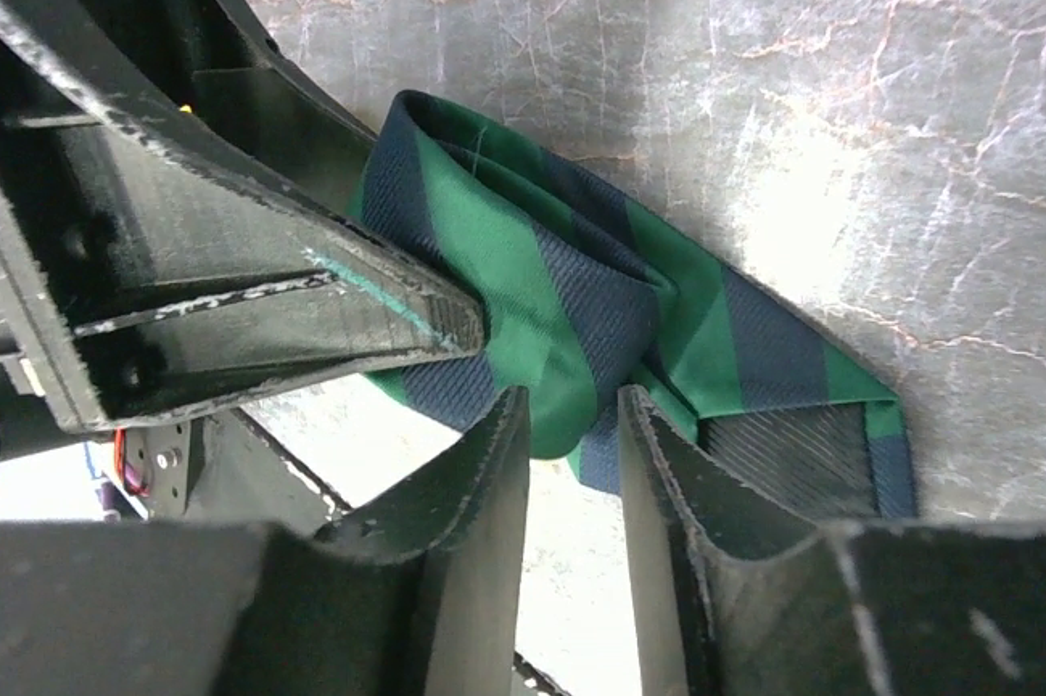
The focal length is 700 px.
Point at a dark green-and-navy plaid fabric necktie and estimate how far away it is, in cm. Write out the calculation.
Position in the image: (620, 309)
Edges: (351, 213), (913, 494)
Size in the image = sqrt((913 - 351)**2 + (494 - 213)**2) = 628 px
Real size ~ 14.7 cm
Depth = focal length * real size / size in the image = 700 * 14.7 / 628 = 16.4 cm
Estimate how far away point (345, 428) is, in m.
0.285
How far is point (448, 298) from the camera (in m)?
0.154
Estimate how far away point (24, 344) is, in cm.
13.1
